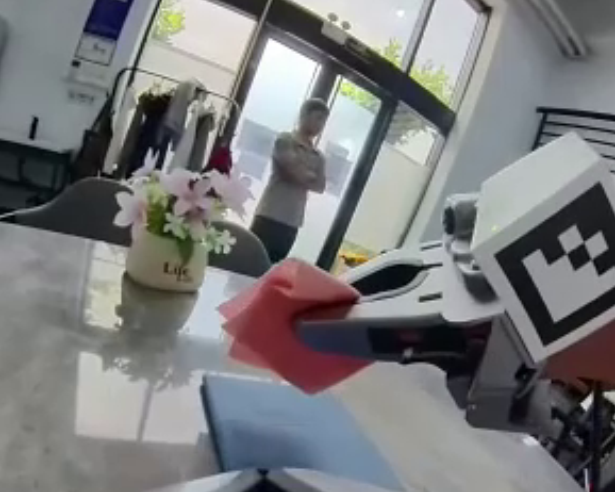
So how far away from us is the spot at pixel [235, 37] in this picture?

Approx. 2.87 m

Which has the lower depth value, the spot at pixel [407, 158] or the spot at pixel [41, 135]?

The spot at pixel [41, 135]

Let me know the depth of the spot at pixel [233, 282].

Approx. 0.61 m

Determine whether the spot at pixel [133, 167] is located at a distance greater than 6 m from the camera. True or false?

False

